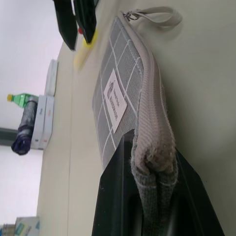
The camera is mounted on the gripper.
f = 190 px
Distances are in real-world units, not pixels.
Question: The spot at x=22, y=97 and the spot at x=210, y=150: distance? Round it. Say it as you would aloud.
Answer: Seventy-seven centimetres

Question: the spot at x=210, y=150 vs the spot at x=108, y=73, which is further away
Answer: The spot at x=108, y=73

Question: Which is farther away in this picture, the spot at x=160, y=38 or the spot at x=22, y=97?
Answer: The spot at x=22, y=97

